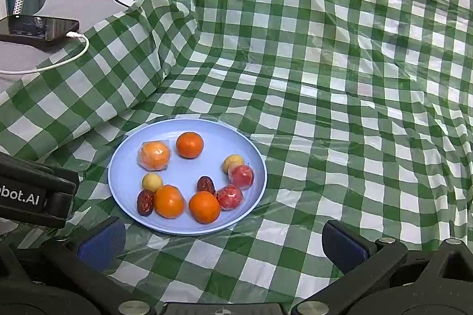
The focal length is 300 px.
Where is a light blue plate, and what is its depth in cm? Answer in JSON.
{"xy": [223, 140], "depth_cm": 44.3}
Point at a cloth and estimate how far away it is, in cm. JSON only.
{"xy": [379, 52], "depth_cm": 59.1}
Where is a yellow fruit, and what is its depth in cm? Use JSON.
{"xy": [151, 182], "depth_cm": 35.7}
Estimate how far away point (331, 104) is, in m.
0.554
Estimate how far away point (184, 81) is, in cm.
57.8
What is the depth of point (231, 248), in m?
0.326
